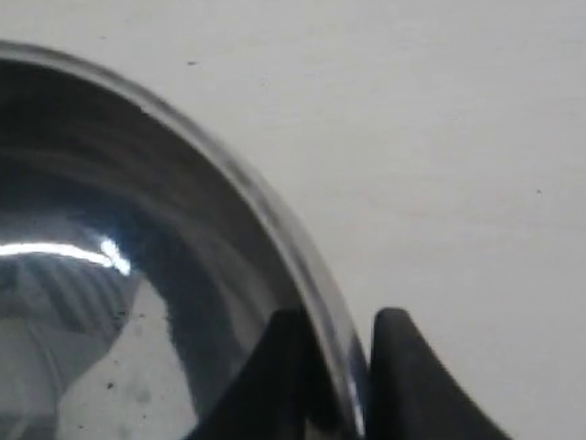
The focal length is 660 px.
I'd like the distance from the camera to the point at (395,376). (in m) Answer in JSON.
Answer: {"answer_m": 0.093}
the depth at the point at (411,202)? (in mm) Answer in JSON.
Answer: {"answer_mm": 155}
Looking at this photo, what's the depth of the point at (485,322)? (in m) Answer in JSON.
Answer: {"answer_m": 0.148}
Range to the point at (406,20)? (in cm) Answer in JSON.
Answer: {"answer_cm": 16.1}
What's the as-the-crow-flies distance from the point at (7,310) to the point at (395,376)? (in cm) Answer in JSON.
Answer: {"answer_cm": 8.2}
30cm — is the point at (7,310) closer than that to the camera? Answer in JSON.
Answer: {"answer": true}
